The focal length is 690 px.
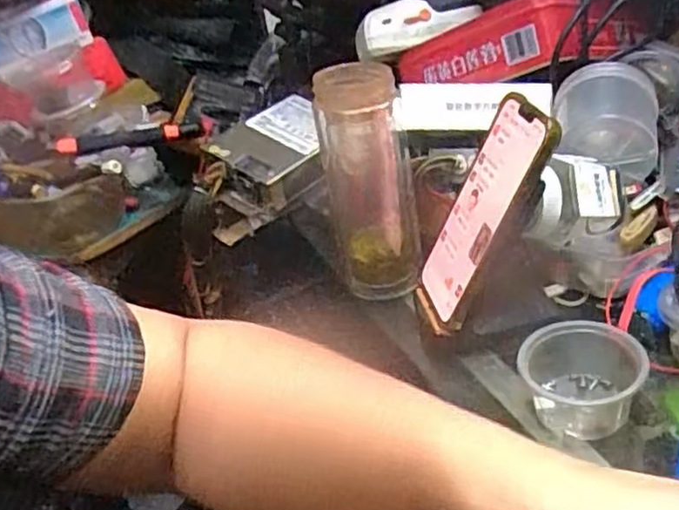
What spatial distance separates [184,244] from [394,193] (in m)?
0.262

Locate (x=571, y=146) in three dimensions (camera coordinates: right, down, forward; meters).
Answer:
(0.187, -0.088, 0.533)

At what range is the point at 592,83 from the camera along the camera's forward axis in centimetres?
52.4

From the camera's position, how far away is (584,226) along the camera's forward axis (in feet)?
1.548

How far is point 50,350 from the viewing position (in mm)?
307

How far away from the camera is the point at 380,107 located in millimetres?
482

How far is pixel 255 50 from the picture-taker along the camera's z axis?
897mm

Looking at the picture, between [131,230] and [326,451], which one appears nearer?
[326,451]

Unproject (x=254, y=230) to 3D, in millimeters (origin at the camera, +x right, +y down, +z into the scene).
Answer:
(-79, -23, 708)

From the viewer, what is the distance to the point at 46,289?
0.321 m

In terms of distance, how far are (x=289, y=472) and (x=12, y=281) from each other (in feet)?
0.460

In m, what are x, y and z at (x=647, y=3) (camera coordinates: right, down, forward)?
(0.268, -0.219, 0.572)

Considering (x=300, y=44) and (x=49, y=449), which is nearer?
(x=49, y=449)

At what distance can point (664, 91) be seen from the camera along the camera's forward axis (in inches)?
22.89

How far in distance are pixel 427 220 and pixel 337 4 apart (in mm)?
256

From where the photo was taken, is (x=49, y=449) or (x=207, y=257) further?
(x=207, y=257)

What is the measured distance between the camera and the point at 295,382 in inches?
12.74

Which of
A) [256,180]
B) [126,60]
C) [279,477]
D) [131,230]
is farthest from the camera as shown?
[126,60]

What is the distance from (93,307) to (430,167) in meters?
0.332

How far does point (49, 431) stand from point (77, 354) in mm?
33

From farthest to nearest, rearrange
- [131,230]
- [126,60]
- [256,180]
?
[126,60] > [131,230] > [256,180]

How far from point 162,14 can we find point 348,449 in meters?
0.799

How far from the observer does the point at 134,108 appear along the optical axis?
3.055 feet
